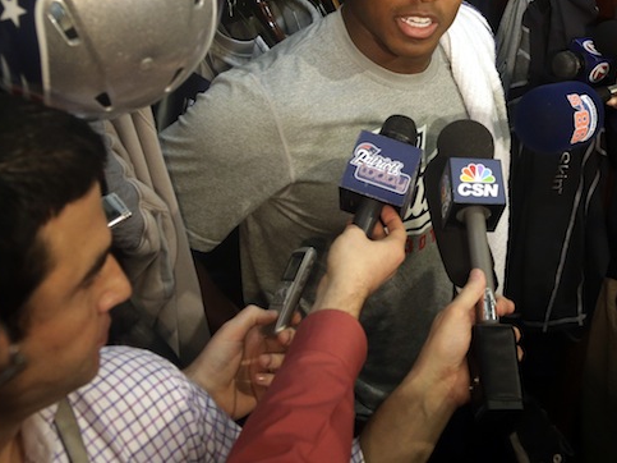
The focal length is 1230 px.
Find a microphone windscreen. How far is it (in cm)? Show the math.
Pixel: (557, 117)
Endpoints: (514, 127), (602, 105)
Span in the image = sqrt((602 - 514)**2 + (127 - 105)**2) = 91 px
Actual span ~ 12.3 cm
Distance = focal length * actual span / span in the image = 1230 * 12.3 / 91 = 166.3 cm
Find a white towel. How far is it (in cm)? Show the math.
Pixel: (482, 101)
Endpoints: (466, 4), (502, 288)
Span in the image = sqrt((502 - 466)**2 + (288 - 4)**2) = 286 px
Actual span ~ 40.8 cm
Distance = focal length * actual span / span in the image = 1230 * 40.8 / 286 = 175.5 cm
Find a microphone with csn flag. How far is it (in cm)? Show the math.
Pixel: (474, 218)
Endpoints: (456, 120), (502, 420)
Span in the image = sqrt((502 - 456)**2 + (420 - 120)**2) = 304 px
Actual span ~ 33.8 cm
Distance = focal length * actual span / span in the image = 1230 * 33.8 / 304 = 136.8 cm
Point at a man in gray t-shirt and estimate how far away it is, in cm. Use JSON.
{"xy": [345, 94], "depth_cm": 162.1}
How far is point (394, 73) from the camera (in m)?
1.66
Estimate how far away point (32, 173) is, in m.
1.11
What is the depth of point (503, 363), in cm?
124.6
